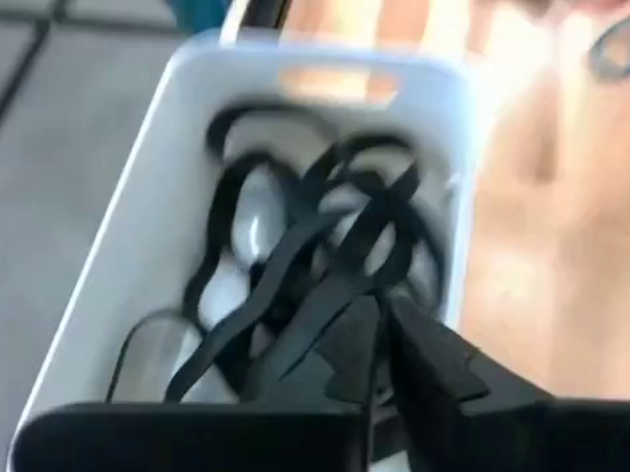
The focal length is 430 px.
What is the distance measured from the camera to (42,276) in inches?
50.40

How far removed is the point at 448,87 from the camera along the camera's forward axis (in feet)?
0.593

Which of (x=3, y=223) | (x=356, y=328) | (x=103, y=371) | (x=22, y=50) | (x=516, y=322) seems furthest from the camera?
(x=22, y=50)

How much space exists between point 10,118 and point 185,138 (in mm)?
1654

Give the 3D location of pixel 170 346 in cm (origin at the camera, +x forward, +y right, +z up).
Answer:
(21.4, -6.9, -5.4)

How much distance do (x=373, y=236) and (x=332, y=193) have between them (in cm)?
3.2

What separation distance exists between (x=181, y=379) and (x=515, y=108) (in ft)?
0.756

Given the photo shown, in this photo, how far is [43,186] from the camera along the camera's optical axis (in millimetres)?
1389

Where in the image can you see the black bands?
(316,211)

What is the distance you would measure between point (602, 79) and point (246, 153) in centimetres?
21.3

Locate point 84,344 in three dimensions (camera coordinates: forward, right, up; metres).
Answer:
(0.167, -0.085, -0.040)

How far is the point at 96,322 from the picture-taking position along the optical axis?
171 mm

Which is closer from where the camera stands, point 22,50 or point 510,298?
point 510,298

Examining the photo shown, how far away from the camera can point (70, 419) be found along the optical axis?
3.6cm

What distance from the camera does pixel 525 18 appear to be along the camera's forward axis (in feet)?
0.891

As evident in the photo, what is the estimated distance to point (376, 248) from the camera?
0.204 meters

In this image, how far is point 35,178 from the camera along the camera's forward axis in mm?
1405

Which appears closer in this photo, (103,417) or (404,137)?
(103,417)

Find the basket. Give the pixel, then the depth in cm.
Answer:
(316,59), 19.2 cm
